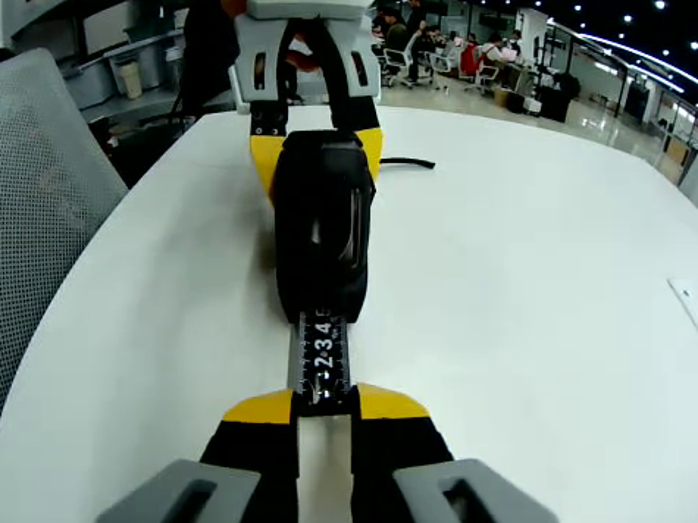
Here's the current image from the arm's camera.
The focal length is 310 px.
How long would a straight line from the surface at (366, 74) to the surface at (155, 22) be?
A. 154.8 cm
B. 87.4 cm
A
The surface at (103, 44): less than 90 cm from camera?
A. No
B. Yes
A
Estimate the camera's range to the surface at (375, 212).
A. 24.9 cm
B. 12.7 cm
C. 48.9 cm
A
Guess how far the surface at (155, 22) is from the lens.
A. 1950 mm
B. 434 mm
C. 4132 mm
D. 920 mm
D
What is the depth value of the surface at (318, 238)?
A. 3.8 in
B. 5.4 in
B
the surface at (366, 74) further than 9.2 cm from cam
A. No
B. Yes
B
